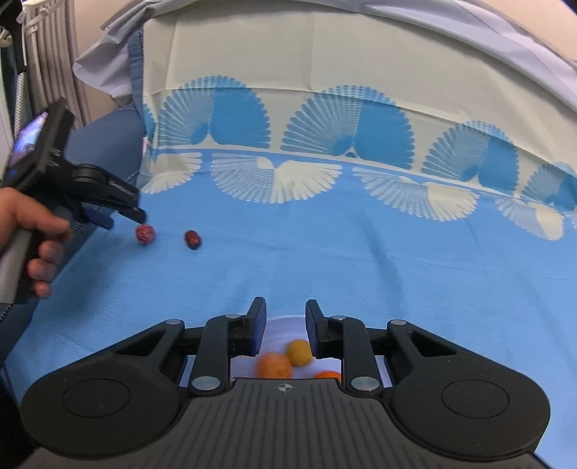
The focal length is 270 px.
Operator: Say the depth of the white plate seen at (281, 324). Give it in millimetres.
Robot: 263 mm
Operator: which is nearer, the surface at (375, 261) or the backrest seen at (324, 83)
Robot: the surface at (375, 261)
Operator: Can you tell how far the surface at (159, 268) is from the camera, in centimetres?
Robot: 35.0 cm
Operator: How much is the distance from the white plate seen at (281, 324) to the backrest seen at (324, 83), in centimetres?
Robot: 44.9 cm
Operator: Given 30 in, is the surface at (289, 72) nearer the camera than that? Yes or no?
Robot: yes
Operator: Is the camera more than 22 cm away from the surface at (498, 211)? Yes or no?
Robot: yes
